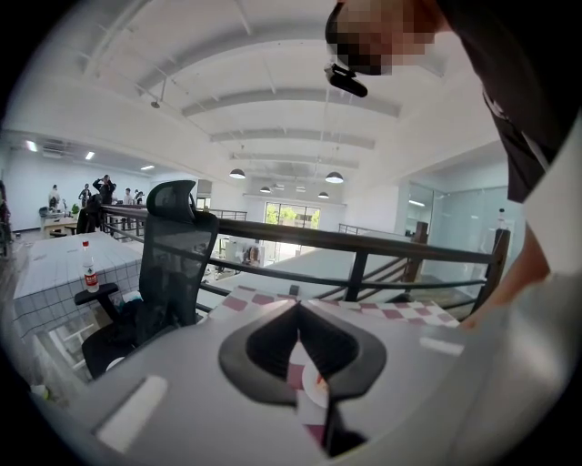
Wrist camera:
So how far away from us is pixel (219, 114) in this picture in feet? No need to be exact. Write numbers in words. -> Nine feet
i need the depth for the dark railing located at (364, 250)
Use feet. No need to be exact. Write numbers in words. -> Two feet
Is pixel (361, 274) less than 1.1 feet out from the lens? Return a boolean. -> False
